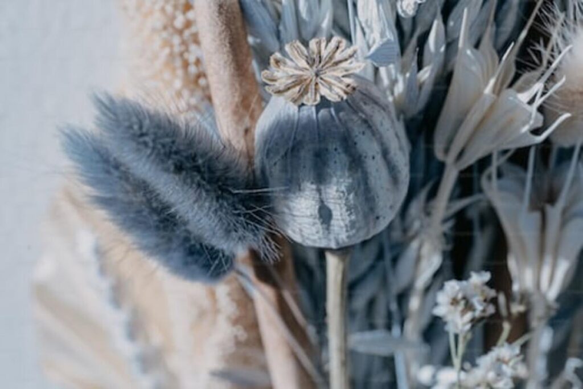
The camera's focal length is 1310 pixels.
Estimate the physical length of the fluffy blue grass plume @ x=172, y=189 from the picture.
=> About 2.1 inches.
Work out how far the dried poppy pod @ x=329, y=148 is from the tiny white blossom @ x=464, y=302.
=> About 2.5 inches.
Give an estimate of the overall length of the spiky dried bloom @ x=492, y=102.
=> About 1.7 inches.
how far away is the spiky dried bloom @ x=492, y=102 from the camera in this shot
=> About 11.9 inches.
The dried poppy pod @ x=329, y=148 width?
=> About 1.3 inches.
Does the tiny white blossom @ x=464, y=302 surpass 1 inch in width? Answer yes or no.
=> No.
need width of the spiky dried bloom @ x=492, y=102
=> About 1.0 inches.
